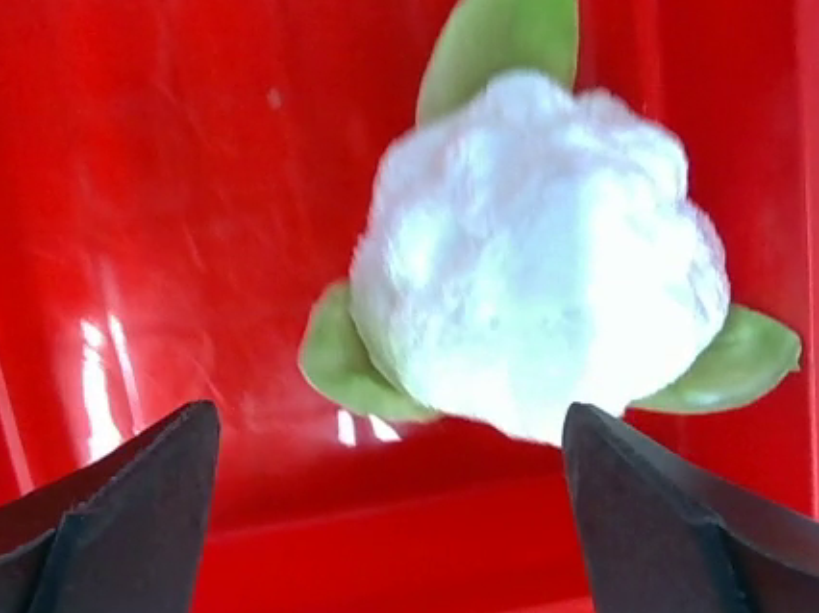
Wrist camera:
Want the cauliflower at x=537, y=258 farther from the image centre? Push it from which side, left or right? left
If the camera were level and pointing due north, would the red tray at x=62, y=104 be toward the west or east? west
